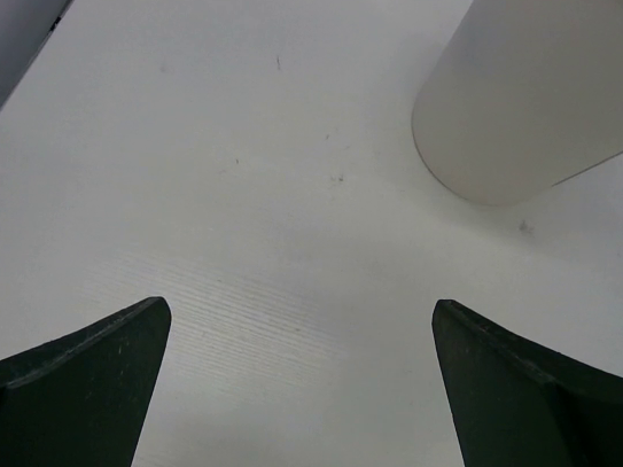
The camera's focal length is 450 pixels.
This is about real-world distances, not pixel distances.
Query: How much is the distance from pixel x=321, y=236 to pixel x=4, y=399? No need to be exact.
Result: around 32 cm
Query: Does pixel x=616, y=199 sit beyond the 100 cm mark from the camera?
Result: no
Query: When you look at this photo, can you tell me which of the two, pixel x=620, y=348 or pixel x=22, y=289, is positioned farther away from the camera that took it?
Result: pixel x=620, y=348
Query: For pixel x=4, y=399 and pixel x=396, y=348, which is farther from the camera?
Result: pixel x=396, y=348
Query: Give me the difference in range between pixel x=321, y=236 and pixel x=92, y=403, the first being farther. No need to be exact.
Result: around 29 cm
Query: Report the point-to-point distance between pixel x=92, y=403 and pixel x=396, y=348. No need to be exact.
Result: around 30 cm
